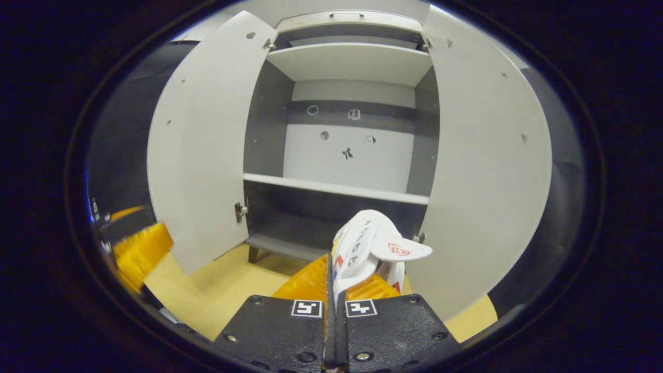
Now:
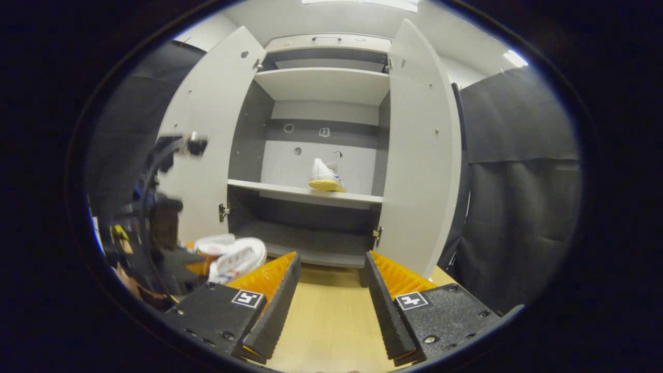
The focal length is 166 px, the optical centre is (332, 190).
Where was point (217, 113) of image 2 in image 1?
[223, 100]
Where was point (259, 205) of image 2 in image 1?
[283, 197]
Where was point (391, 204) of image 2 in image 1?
[441, 208]
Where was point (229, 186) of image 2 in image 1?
[245, 182]
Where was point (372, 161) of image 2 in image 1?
[410, 148]
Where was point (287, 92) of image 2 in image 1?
[308, 72]
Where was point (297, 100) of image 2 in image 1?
[319, 80]
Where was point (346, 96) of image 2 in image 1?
[376, 74]
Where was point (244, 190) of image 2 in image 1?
[264, 186]
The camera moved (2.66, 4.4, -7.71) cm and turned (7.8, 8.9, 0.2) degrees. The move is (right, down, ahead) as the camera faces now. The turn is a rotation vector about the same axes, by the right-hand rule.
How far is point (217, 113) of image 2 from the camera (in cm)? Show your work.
Match in image 1: (223, 100)
Lens distortion: too large to triangulate
Depth by eye ≈ 32.3 cm
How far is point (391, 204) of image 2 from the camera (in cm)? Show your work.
Match in image 1: (441, 208)
Lens distortion: too large to triangulate
Depth by eye ≈ 36.3 cm
